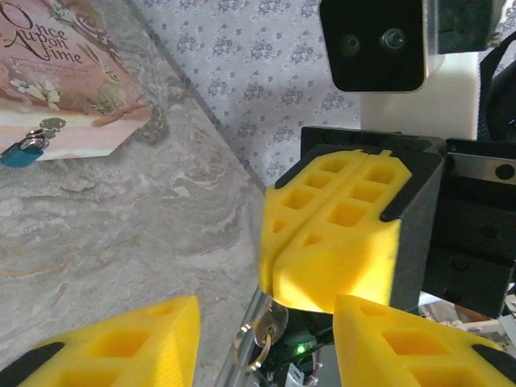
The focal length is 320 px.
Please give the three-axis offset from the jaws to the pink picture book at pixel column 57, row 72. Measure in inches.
left 7.8 inches / up 1.9 inches / forward 9.7 inches
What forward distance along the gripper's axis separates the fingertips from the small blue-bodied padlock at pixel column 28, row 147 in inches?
~8.0 inches
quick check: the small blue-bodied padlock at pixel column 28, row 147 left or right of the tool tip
left
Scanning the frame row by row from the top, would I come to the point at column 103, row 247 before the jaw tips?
yes
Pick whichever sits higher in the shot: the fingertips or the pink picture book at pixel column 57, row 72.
the pink picture book at pixel column 57, row 72
